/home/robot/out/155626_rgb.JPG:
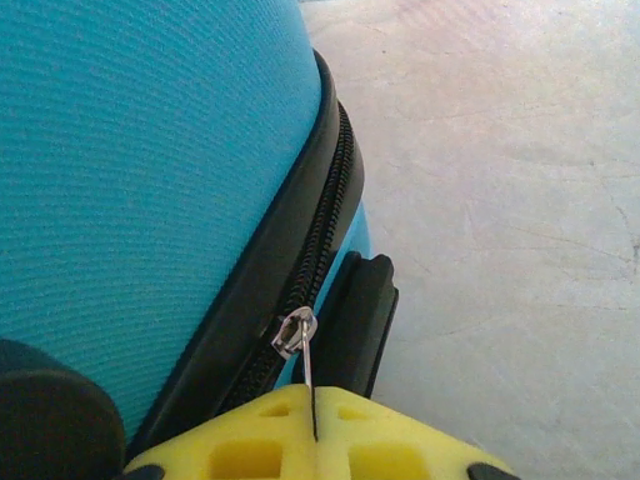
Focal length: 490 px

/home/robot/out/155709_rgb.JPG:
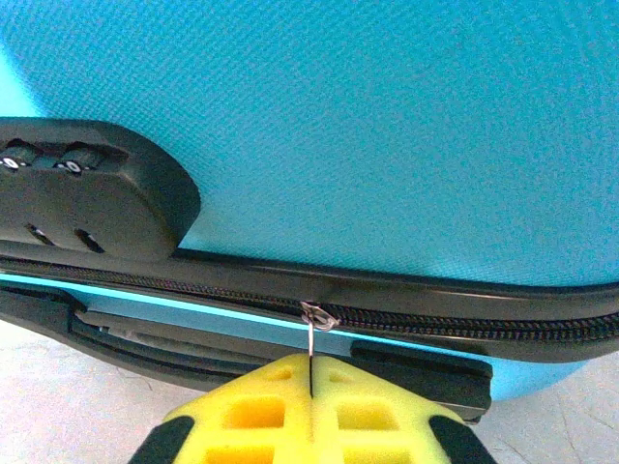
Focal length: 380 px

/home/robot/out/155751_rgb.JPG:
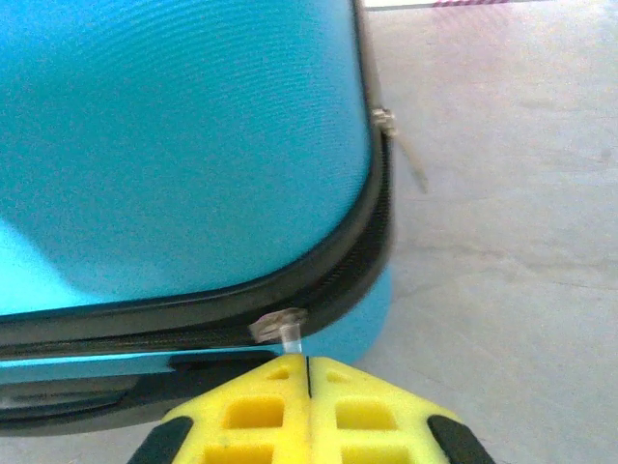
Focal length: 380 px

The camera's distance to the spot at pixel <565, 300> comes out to twenty centimetres.
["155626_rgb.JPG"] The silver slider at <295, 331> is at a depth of ten centimetres.
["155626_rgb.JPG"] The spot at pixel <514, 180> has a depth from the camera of twenty-five centimetres.
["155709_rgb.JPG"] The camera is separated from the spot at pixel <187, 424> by six centimetres.
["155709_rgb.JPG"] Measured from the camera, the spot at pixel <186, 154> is seven centimetres away.
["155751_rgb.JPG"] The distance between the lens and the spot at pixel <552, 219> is twenty-three centimetres.
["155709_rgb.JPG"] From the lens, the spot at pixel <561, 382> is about eighteen centimetres away.
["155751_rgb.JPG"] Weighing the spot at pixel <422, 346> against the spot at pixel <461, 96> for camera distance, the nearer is the spot at pixel <422, 346>.
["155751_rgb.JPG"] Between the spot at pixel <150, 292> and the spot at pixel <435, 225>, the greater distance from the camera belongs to the spot at pixel <435, 225>.
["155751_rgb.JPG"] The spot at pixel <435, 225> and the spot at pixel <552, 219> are seven centimetres apart.
